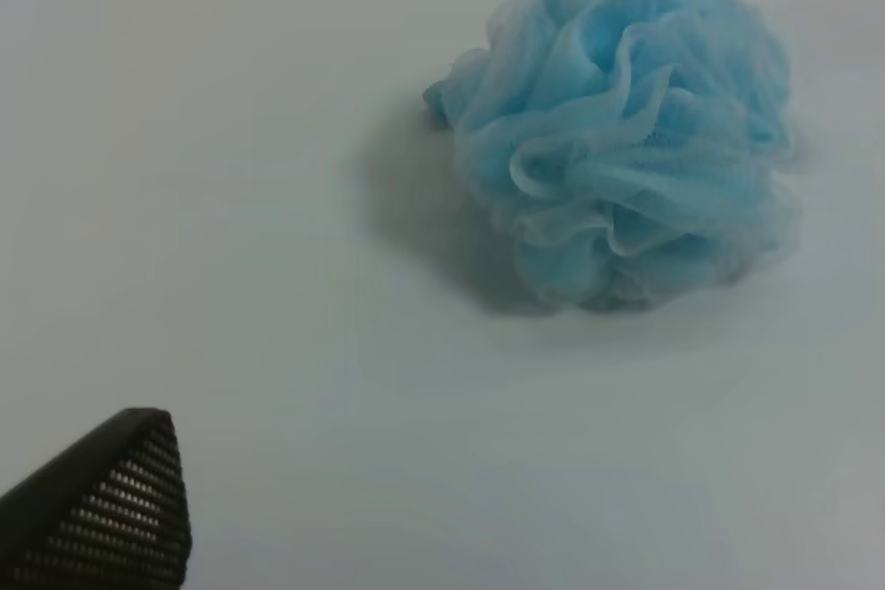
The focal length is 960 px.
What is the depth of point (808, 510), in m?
0.361
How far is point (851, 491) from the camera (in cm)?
36.4
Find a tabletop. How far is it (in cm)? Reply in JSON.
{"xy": [207, 177], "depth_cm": 45.2}
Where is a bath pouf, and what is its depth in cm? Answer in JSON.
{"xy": [623, 130], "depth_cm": 34.2}
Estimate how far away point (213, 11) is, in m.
0.510
